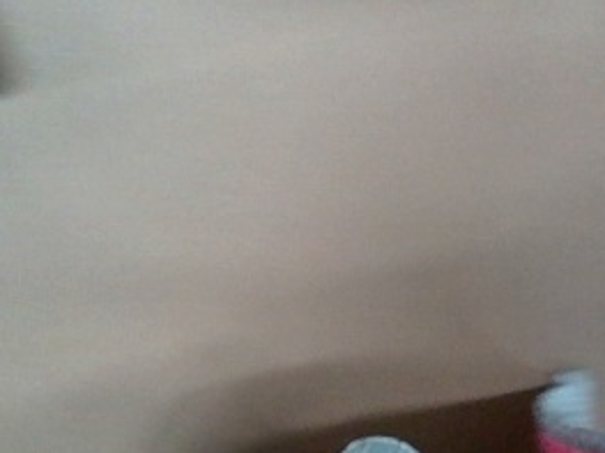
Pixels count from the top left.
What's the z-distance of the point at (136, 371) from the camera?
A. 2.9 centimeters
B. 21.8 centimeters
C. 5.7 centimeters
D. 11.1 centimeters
B
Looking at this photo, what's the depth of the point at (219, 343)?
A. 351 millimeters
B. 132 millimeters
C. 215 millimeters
C
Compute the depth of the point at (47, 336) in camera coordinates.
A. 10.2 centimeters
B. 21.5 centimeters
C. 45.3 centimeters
B
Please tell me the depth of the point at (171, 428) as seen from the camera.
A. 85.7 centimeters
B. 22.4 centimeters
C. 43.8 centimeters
B
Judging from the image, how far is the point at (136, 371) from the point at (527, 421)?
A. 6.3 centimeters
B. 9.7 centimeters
B
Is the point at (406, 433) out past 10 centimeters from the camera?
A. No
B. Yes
B
